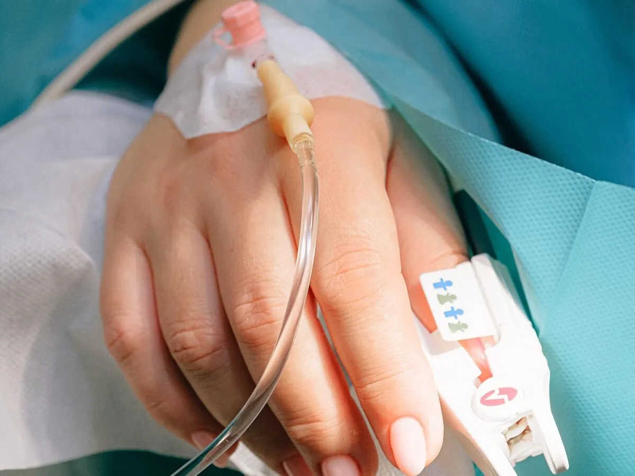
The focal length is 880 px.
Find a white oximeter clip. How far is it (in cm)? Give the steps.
Position in the image: (511, 364)
Endpoints: (457, 266), (515, 474)
Span in pixels = √((515 - 457)² + (474 - 266)²) = 216 px
Actual span ≈ 5.1 cm
Depth = focal length · actual span / span in pixels = 880 · 5.1 / 216 = 20.8 cm
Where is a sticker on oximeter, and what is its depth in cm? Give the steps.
Position in the image: (457, 303)
Endpoints: (440, 271), (476, 337)
Span in pixels = √((476 - 440)² + (337 - 271)²) = 75 px
Actual span ≈ 1.8 cm
Depth = focal length · actual span / span in pixels = 880 · 1.8 / 75 = 21.1 cm
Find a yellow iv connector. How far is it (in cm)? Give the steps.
Position in the image: (286, 103)
Endpoints: (265, 60), (301, 138)
Span in pixels = √((301 - 265)² + (138 - 60)²) = 86 px
Actual span ≈ 2.2 cm
Depth = focal length · actual span / span in pixels = 880 · 2.2 / 86 = 22.5 cm
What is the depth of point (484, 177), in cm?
22.0
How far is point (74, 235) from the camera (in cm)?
25.2
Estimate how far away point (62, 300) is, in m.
0.251
